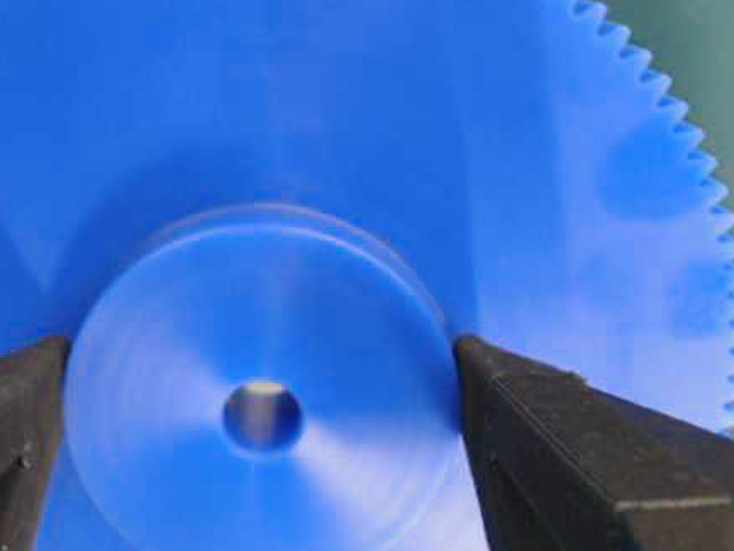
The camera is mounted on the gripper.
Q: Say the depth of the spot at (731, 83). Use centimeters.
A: roughly 25.6 centimeters
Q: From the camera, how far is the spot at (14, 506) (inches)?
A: roughly 5.3 inches
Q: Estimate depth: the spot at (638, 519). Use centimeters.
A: roughly 9.8 centimeters
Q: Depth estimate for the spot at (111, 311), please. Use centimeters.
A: roughly 15.7 centimeters
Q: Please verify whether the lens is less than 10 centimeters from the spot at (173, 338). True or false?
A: false
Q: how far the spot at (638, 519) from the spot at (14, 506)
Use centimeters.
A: roughly 8.0 centimeters
